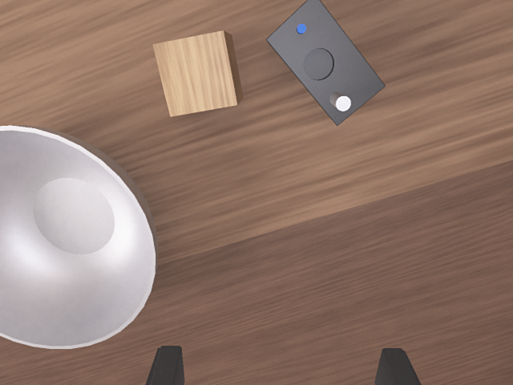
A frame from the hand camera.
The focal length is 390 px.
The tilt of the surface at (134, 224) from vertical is 55°.
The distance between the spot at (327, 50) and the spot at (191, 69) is 8.9 cm.
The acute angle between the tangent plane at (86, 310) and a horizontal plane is 57°.
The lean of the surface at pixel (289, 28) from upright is 90°.
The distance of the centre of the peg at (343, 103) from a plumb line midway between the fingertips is 7.8 cm.
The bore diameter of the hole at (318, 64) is 1.9 cm.
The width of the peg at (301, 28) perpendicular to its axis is 0.5 cm.
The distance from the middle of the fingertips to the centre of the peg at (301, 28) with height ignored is 11.1 cm.
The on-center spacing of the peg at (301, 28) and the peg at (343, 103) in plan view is 4.8 cm.
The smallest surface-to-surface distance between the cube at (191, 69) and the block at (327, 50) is 2.5 cm.
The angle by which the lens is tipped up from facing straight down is 19°.
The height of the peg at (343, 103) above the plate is 2.8 cm.
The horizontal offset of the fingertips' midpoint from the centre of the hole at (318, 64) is 9.3 cm.
